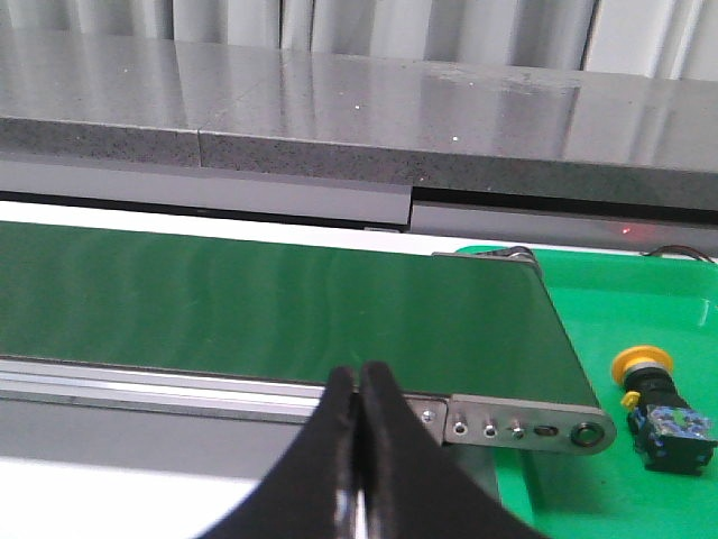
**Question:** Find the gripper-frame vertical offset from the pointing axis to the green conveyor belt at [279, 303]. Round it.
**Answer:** down by 7 centimeters

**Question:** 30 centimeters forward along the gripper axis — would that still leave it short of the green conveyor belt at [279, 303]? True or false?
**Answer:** false

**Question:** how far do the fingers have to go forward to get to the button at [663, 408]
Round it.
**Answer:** 18 centimeters

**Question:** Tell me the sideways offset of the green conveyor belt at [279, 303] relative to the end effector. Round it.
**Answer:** left by 5 centimeters

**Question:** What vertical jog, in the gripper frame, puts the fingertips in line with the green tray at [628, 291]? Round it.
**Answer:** down by 13 centimeters

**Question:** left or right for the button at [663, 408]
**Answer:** right

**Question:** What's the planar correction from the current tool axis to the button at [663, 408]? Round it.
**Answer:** right by 18 centimeters and down by 13 centimeters

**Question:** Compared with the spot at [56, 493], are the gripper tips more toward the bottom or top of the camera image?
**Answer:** top

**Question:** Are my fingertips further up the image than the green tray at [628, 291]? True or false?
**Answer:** false

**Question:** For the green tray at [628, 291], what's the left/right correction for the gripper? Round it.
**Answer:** right by 24 centimeters

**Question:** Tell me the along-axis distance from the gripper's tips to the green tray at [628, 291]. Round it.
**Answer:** 36 centimeters

